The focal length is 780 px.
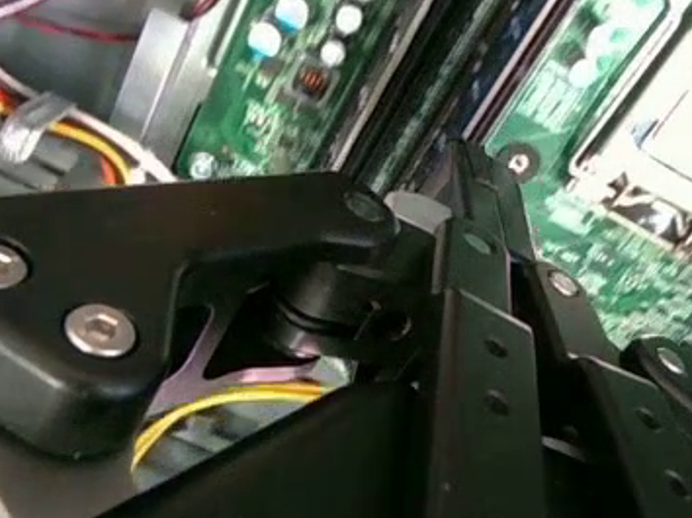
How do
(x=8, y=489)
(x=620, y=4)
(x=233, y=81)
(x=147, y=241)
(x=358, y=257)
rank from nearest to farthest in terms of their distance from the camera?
(x=8, y=489), (x=147, y=241), (x=358, y=257), (x=620, y=4), (x=233, y=81)

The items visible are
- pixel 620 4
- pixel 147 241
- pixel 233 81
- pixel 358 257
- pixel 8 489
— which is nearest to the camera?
pixel 8 489

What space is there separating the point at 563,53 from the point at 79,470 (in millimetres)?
152

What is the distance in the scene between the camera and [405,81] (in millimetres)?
188

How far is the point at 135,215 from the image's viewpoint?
9.5cm

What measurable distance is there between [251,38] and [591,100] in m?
0.086

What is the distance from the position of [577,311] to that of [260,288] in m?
0.051

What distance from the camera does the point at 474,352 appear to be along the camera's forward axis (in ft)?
0.300

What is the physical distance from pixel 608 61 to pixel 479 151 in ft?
0.157

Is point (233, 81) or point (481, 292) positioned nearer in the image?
point (481, 292)

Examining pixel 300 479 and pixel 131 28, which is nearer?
pixel 300 479

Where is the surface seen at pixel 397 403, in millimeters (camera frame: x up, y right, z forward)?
(-16, 6, 89)

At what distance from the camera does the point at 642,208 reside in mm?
203

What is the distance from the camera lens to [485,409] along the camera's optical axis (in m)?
0.083

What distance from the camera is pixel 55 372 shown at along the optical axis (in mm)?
71

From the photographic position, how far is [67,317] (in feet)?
0.250

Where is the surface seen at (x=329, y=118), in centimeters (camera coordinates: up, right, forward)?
(3.6, -0.4, 19.8)

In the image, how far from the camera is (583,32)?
0.598ft

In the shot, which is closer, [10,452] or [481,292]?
[10,452]

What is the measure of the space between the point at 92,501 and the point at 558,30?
0.151 meters

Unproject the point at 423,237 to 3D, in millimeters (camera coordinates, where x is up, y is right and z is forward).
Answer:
(4, 13, 130)

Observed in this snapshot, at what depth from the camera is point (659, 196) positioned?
0.653ft

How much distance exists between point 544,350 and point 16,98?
14.0 cm
